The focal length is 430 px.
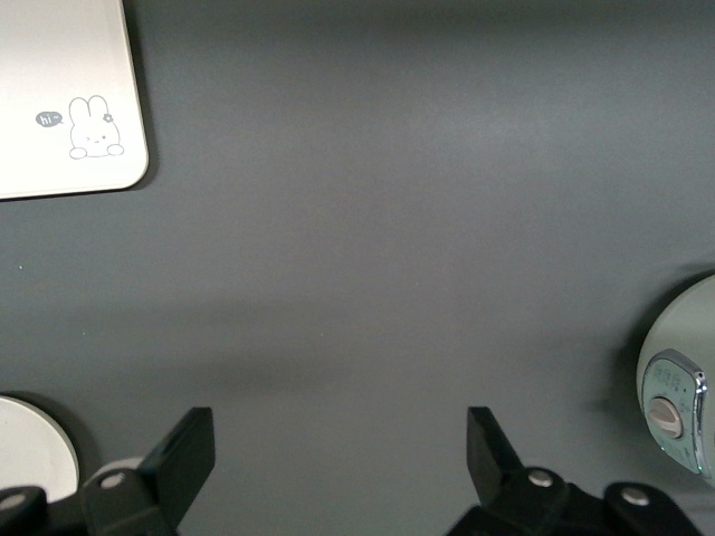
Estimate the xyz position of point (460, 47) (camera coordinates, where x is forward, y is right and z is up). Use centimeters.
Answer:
(44.1, 10.3, 22.8)

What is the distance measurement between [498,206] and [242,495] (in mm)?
473

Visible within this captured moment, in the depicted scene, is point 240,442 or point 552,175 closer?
point 552,175

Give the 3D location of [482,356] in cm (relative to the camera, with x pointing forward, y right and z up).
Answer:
(50.5, 14.2, -10.2)

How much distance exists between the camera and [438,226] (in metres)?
0.477

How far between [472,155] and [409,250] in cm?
12.2

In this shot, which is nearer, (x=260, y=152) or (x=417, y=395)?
(x=260, y=152)

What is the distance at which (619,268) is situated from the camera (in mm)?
482

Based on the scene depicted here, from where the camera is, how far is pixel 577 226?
18.66 inches

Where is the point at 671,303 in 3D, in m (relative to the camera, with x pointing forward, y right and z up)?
(0.465, 0.338, -0.037)

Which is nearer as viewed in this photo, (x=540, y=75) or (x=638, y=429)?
(x=540, y=75)

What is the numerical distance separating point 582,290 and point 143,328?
1.673ft

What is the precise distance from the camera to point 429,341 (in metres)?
0.502

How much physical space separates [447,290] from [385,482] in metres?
0.257

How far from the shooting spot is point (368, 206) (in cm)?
47.4

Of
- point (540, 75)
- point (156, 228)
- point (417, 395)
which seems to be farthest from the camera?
point (417, 395)

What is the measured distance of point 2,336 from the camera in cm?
51.2

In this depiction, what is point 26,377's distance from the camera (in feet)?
1.711

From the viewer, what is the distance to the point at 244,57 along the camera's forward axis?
0.447 meters

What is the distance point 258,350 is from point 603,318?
0.402 meters

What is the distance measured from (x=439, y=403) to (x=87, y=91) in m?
0.525

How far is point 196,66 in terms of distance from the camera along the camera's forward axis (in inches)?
17.70

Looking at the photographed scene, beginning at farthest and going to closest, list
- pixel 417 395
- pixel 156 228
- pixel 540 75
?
1. pixel 417 395
2. pixel 156 228
3. pixel 540 75
